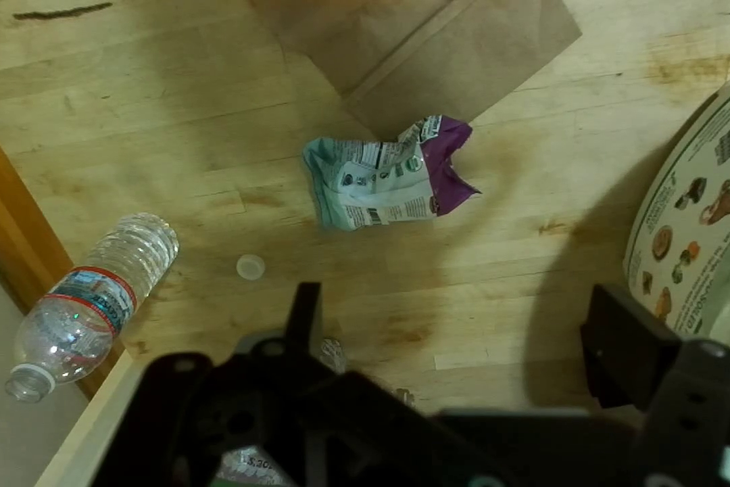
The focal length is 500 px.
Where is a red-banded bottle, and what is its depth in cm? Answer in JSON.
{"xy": [92, 308], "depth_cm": 36.7}
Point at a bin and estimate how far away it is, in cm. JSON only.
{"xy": [711, 210], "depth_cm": 33.0}
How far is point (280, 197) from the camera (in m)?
0.458
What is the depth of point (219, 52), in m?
0.389
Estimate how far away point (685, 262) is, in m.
0.345
